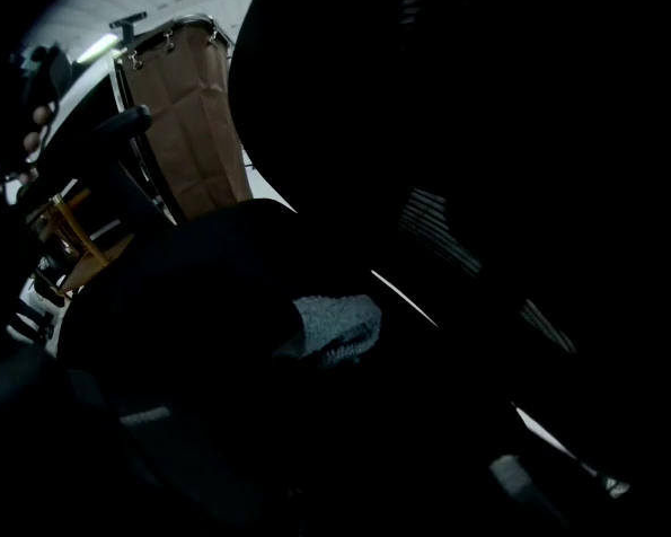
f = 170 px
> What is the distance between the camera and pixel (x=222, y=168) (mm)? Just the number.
503
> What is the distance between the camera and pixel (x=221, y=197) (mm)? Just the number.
590
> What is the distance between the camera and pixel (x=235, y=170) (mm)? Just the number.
585
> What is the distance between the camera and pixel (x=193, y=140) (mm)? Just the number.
399
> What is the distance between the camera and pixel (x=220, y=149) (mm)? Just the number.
463
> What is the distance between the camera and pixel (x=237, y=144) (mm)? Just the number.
593
